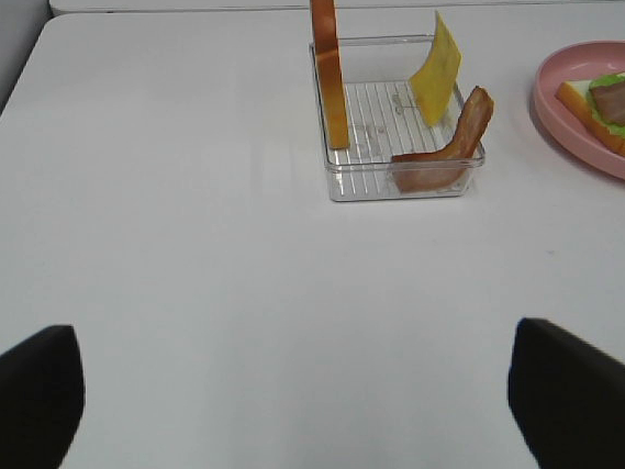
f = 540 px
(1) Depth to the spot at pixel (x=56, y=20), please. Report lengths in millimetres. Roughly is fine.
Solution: 664
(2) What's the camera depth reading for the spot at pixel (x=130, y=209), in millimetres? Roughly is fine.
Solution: 473
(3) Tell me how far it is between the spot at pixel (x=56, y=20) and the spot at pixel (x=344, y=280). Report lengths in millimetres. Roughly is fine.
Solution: 515
